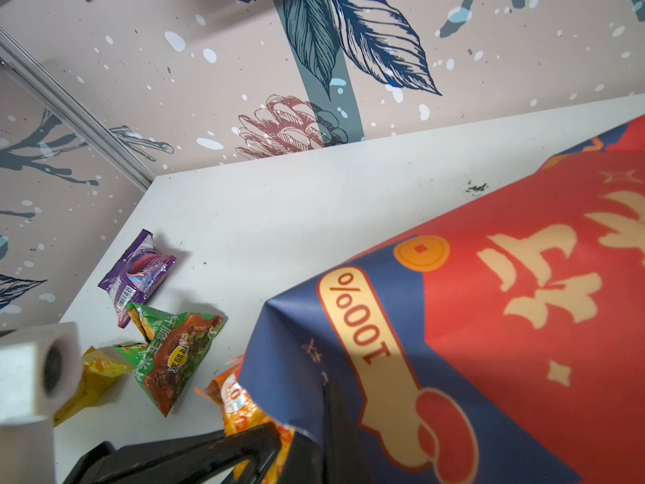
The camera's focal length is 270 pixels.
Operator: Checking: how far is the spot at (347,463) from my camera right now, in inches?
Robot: 2.4 inches
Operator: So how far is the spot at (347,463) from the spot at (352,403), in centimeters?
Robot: 2.7 centimeters
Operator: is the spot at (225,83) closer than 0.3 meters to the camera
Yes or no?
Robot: no
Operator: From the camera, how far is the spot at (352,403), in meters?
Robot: 0.088 meters
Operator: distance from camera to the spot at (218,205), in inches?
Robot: 22.9 inches
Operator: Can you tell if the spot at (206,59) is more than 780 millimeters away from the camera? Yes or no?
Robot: no
